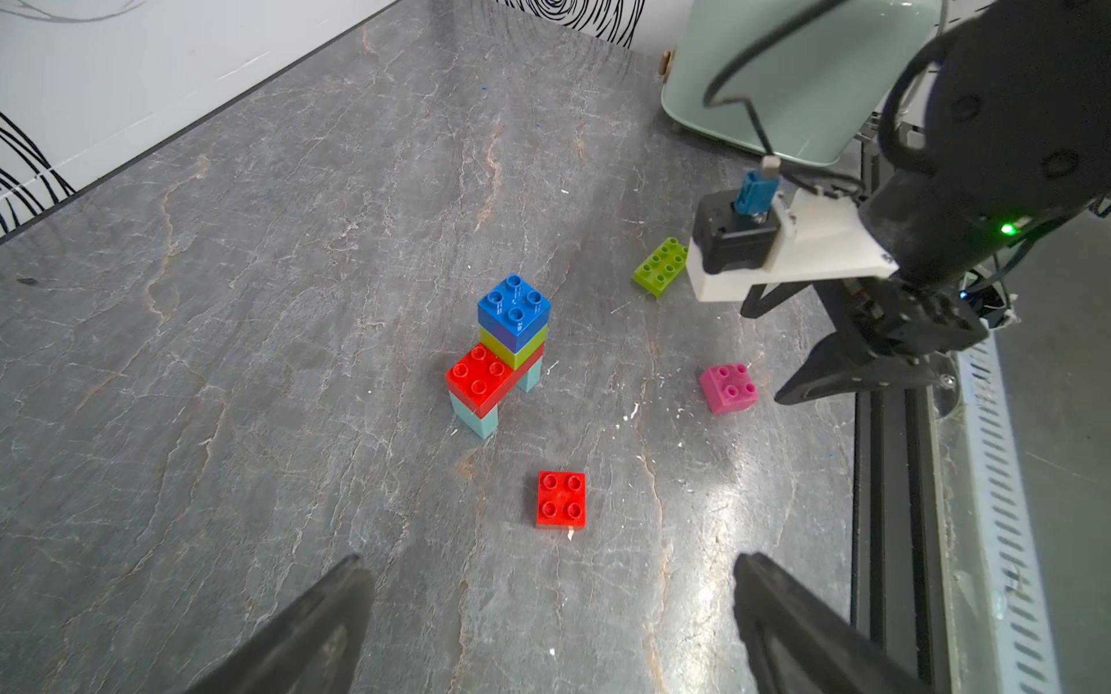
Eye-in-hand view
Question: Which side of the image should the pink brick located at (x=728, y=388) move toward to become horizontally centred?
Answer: left

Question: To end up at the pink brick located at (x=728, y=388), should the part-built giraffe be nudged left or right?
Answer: right

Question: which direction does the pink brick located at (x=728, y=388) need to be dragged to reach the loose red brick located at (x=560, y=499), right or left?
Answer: left

